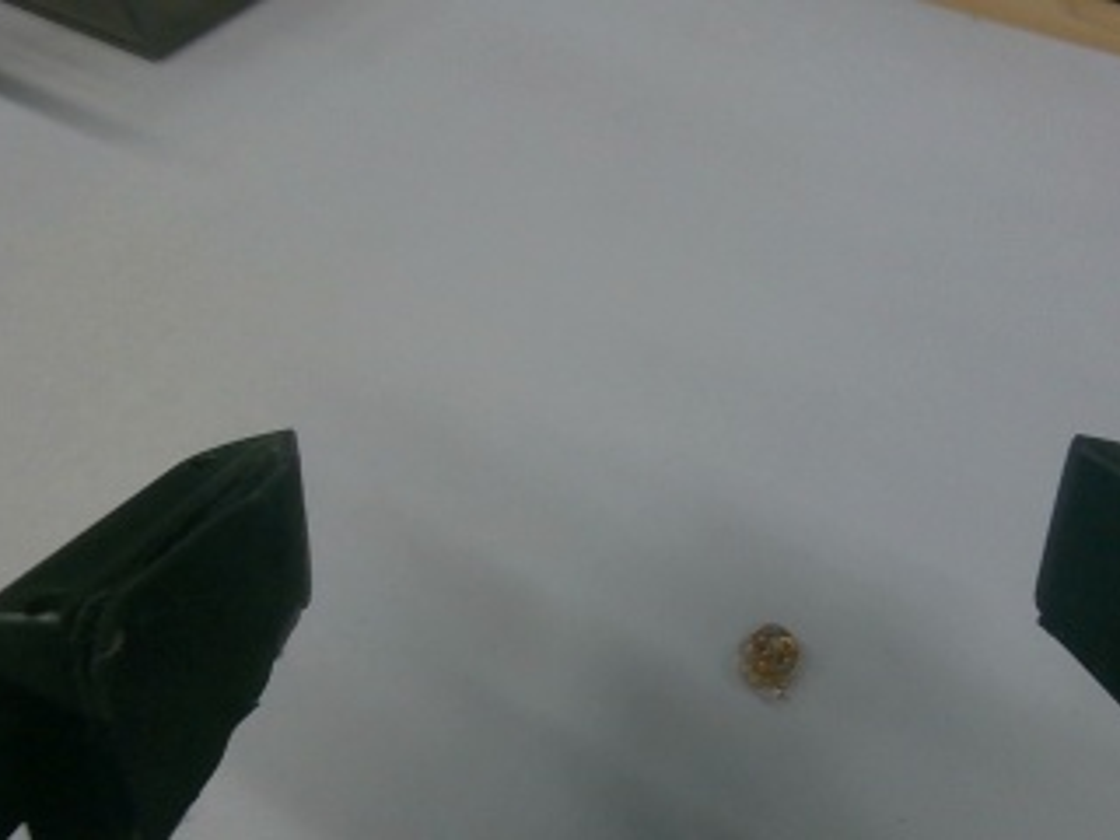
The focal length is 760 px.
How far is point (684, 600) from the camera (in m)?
0.18
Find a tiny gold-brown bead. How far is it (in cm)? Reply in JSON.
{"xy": [768, 652], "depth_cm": 16.5}
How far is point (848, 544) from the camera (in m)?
0.19
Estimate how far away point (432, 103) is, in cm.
28.6
